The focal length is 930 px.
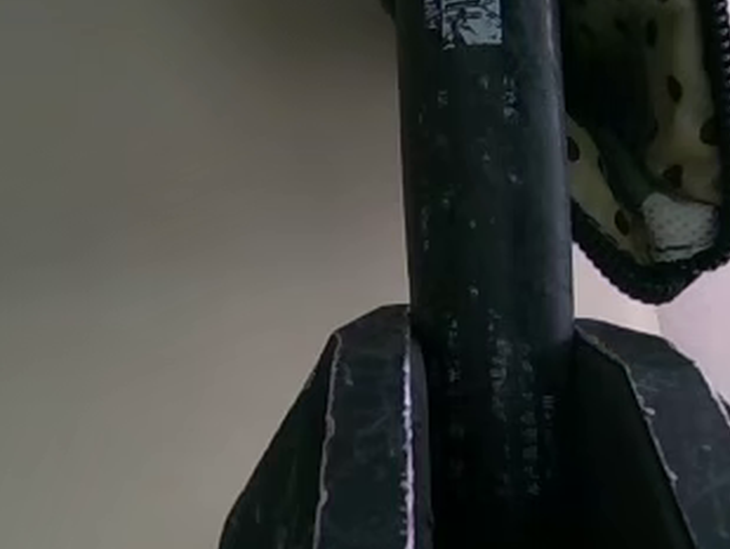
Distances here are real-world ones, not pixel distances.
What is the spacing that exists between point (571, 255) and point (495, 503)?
0.027 m

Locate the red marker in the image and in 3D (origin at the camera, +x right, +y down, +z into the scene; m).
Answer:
(474, 76), at (0.011, -0.020, 0.094)

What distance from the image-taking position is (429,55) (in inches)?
3.81

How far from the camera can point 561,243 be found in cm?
9.3

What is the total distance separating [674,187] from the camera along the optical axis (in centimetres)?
13.5

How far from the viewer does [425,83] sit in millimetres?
96

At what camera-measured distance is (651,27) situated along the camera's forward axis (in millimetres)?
128

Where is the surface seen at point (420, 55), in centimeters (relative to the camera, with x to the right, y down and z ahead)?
(0.6, -2.3, 9.7)

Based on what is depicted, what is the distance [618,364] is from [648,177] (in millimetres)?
66

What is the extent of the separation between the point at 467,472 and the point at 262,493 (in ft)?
0.075

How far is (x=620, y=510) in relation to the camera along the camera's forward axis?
2.85 inches

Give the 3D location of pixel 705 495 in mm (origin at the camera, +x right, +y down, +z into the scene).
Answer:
(23, 15, 63)

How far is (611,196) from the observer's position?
0.144 m

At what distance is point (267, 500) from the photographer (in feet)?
0.217

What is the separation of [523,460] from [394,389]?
0.048ft
